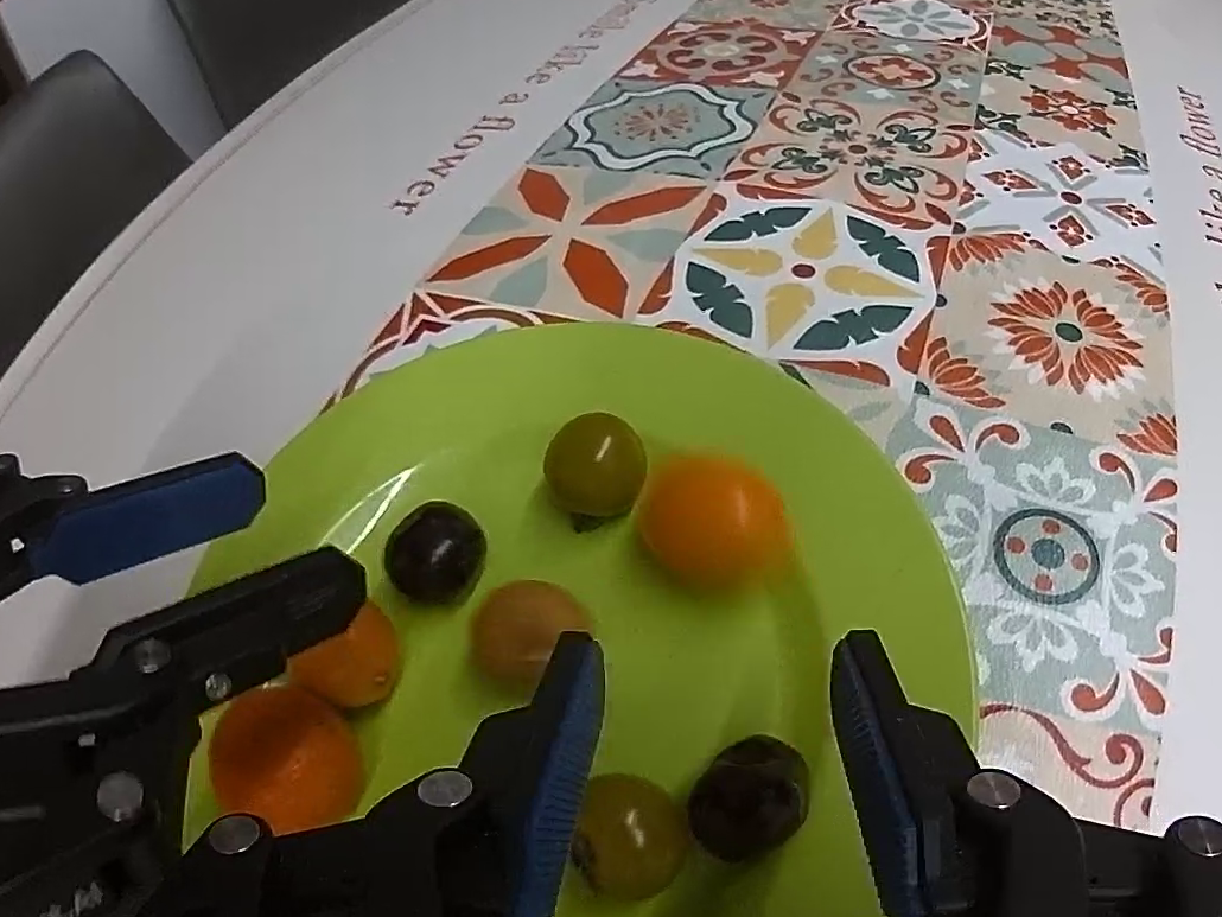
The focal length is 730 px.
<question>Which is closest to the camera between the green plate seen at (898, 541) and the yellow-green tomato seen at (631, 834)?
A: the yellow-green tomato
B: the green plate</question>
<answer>A</answer>
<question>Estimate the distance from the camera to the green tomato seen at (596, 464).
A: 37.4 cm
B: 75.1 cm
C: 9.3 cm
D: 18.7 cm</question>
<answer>D</answer>
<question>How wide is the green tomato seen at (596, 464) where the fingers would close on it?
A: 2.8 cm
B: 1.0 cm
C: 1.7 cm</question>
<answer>A</answer>
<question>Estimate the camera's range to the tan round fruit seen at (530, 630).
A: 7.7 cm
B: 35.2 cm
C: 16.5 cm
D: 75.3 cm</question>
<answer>C</answer>
